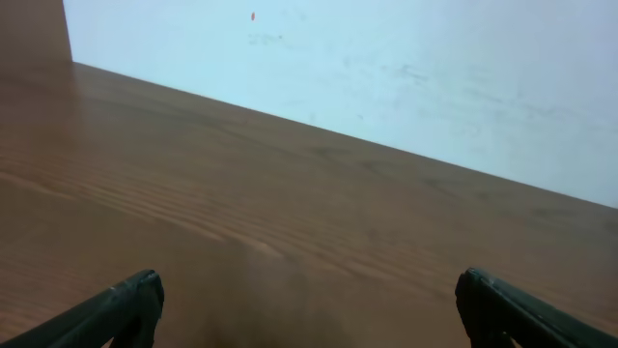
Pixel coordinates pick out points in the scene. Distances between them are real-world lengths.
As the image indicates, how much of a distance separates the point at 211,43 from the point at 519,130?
593 millimetres

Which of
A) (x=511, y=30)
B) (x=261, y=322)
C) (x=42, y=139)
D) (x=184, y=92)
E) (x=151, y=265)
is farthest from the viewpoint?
(x=184, y=92)

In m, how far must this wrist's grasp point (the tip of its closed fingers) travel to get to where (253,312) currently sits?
0.194

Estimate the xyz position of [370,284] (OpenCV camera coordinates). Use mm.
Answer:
(60, 112, 318)

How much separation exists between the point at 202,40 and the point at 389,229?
0.473 meters

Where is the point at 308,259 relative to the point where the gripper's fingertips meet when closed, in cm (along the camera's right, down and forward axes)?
(-0.2, 5.5, 23.3)

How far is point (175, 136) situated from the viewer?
471 mm

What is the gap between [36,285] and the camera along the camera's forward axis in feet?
0.787

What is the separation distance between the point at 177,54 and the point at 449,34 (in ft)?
1.614

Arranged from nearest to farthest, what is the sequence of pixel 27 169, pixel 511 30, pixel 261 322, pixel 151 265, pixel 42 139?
pixel 261 322 < pixel 151 265 < pixel 27 169 < pixel 42 139 < pixel 511 30

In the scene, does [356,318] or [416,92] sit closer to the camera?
[356,318]

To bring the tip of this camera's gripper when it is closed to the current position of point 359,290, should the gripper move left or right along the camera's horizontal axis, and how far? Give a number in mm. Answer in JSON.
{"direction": "right", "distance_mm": 48}

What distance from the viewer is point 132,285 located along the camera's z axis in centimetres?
7.9

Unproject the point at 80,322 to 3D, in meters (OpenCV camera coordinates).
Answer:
(-0.046, 0.030, 0.062)

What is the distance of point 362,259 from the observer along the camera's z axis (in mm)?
346

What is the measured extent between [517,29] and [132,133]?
24.24 inches

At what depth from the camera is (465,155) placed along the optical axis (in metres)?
0.616

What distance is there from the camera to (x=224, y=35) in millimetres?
567

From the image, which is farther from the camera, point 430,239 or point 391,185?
point 391,185

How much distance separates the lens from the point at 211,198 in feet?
1.222

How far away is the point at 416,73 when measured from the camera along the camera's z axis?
0.553m

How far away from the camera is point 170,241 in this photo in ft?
1.004

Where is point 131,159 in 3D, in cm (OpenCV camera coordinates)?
(-23.1, -2.0, 40.0)

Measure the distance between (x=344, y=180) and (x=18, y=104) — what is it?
48.3cm

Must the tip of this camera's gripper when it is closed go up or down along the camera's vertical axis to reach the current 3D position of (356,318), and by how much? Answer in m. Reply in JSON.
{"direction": "down", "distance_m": 0.096}

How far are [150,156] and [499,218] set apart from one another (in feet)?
1.719
